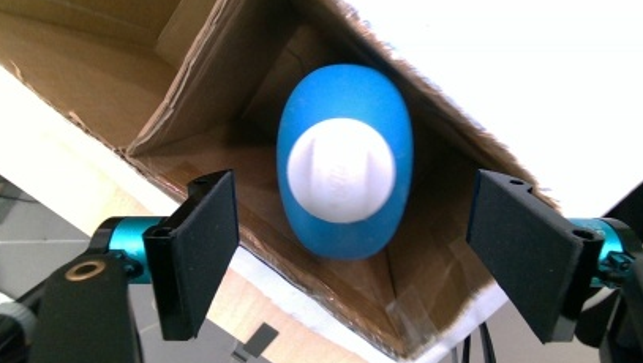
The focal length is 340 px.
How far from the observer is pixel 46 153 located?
0.331 meters

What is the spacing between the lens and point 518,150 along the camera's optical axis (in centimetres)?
28.3

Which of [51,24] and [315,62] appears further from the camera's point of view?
[315,62]

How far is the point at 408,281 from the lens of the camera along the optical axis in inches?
7.73

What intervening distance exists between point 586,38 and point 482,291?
0.234m

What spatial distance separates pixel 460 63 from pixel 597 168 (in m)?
0.145

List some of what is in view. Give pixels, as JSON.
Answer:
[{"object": "blue bottle", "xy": [345, 161]}]

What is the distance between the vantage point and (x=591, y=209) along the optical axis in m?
0.289

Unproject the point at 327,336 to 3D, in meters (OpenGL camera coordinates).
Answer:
(0.007, -0.166, -0.362)

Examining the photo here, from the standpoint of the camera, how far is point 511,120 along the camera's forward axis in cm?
27.7

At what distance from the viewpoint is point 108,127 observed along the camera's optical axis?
15.2cm

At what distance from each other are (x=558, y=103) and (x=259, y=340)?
14.27 inches

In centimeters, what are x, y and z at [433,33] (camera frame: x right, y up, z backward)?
(8.7, 11.5, -26.6)

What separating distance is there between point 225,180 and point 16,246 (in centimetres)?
161.2

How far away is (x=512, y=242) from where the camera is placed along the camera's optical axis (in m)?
0.085

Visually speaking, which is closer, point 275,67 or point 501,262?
point 501,262

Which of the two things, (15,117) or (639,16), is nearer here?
(639,16)

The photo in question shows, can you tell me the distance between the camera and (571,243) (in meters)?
0.065
